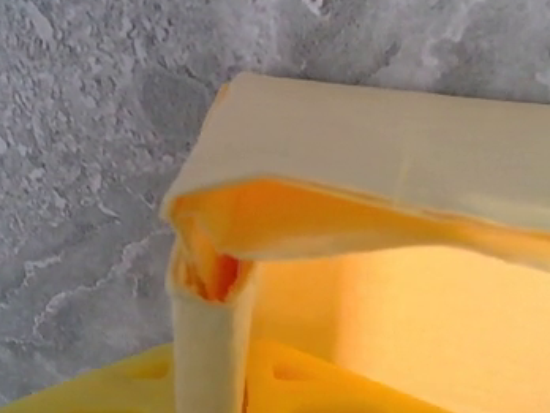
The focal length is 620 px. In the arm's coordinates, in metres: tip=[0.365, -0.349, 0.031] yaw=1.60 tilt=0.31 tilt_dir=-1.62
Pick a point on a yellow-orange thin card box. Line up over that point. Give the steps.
Yellow-orange thin card box: at (440, 159)
Where the gripper would land: (240, 324)
Offset right in the image ≈ 0.025 m
Offset up in the image ≈ 0.043 m
Image right, in the arm's axes = (cos(yaw), sin(yaw)) = (cos(1.60), sin(1.60)) = (-0.029, 1.000)
Image up, in the arm's axes = (-sin(yaw), cos(yaw)) = (-1.000, -0.029)
Move = offset right × image right + offset up × image up = 0.025 × (-0.029, 1.000) + 0.043 × (-1.000, -0.029) = (-0.044, 0.024) m
Goal = tip + move = (0.365, -0.349) + (-0.044, 0.024) = (0.321, -0.325) m
Distance to move = √((-0.044)² + 0.024²) = 0.050 m
Already lined up (within 0.02 m)? 0.050 ≥ 0.02, so no
